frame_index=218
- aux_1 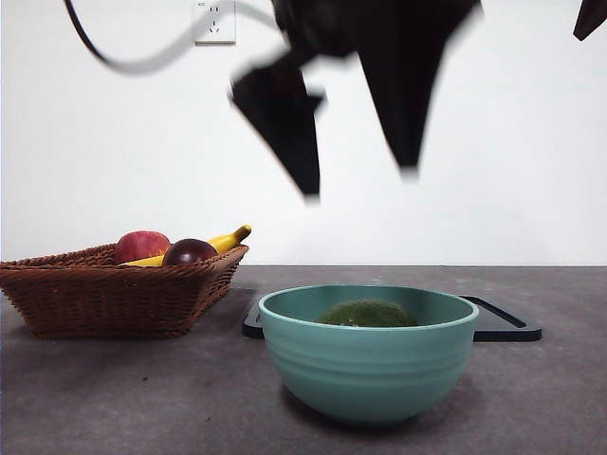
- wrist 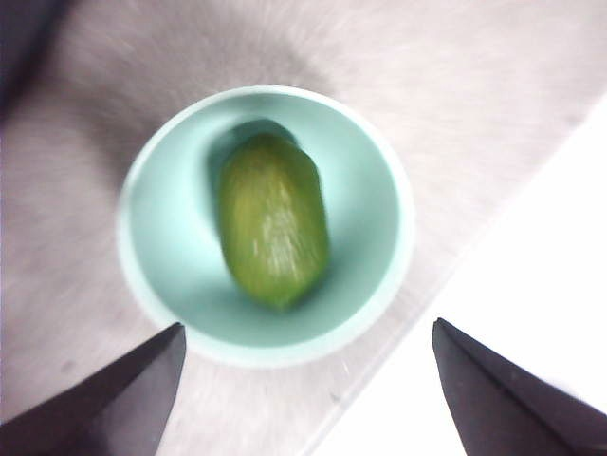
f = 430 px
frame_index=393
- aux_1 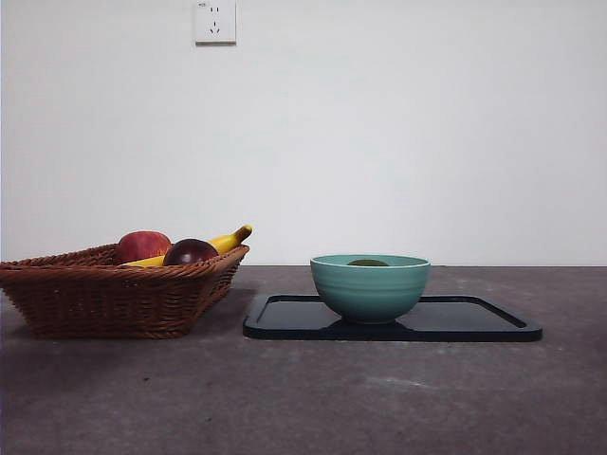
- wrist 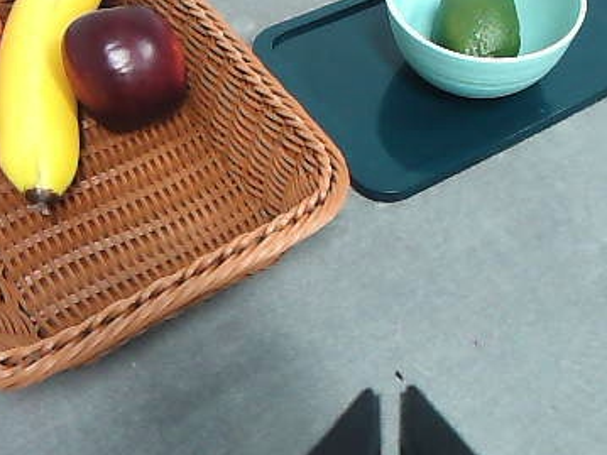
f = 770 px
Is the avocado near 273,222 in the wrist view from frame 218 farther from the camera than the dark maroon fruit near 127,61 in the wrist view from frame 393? no
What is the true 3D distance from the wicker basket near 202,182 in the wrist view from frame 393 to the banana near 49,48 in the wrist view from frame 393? 0.110 m
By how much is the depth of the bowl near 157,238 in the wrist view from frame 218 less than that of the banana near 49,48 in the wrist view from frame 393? 0.229 m
